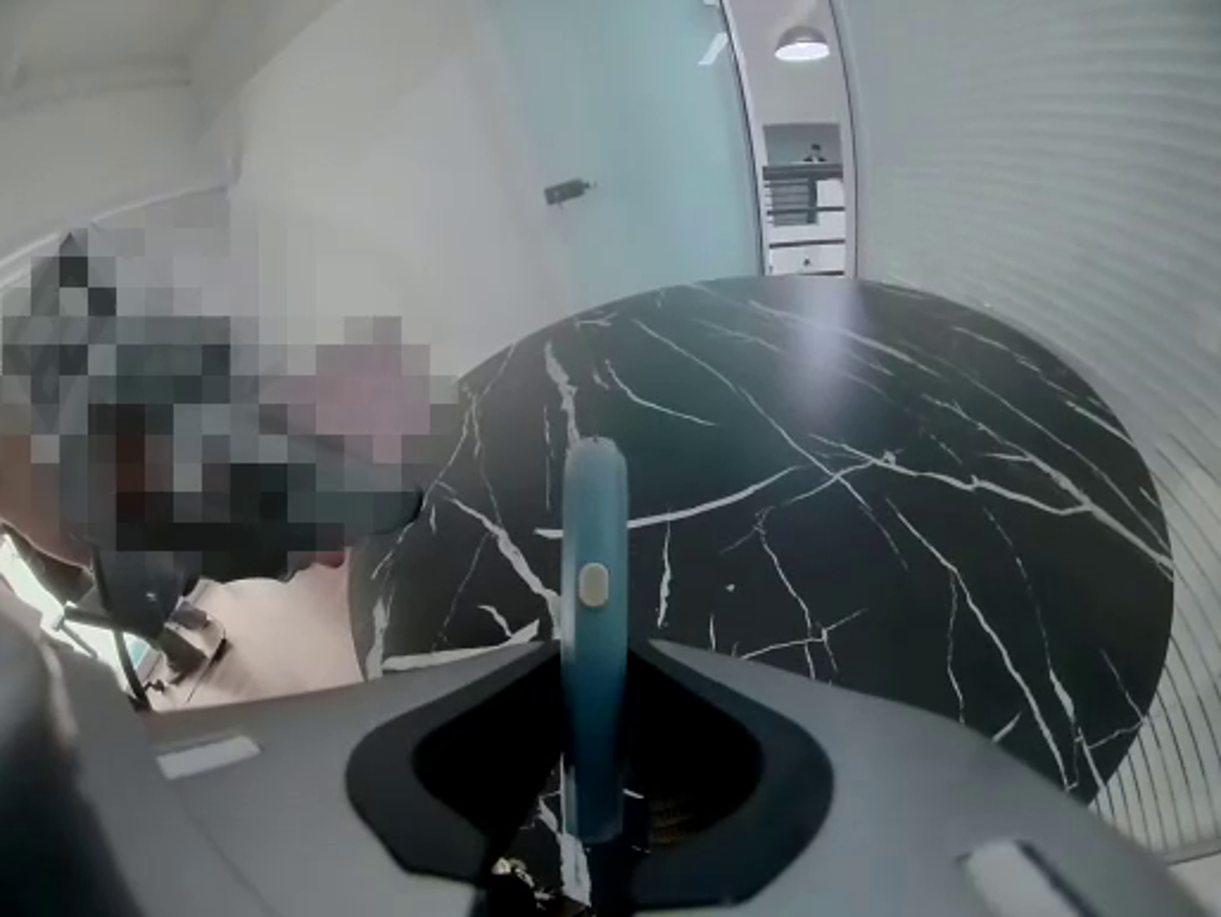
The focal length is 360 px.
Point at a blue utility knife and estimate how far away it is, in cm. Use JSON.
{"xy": [595, 630], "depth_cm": 8.3}
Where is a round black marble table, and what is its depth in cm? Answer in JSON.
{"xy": [868, 462], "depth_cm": 20.8}
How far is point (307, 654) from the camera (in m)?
0.960
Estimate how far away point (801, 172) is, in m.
1.425
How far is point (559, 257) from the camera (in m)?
1.584
